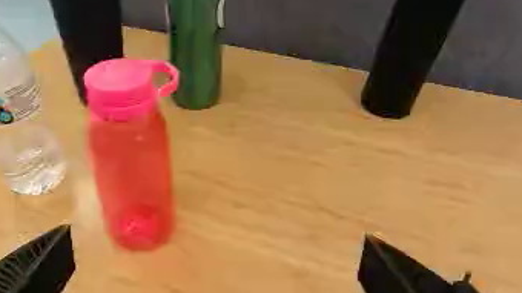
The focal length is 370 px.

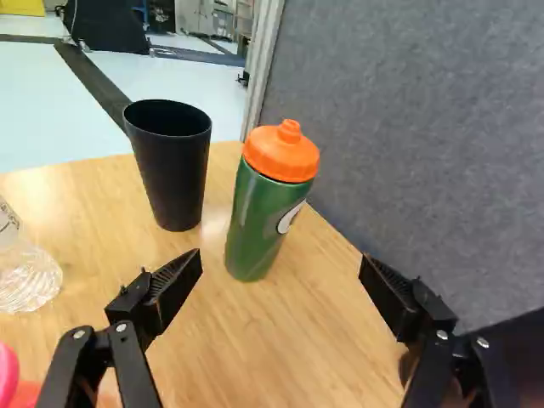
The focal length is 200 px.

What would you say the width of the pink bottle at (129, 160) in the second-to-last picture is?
Approximately 0.062 m
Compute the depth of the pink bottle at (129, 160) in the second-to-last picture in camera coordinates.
Approximately 0.285 m
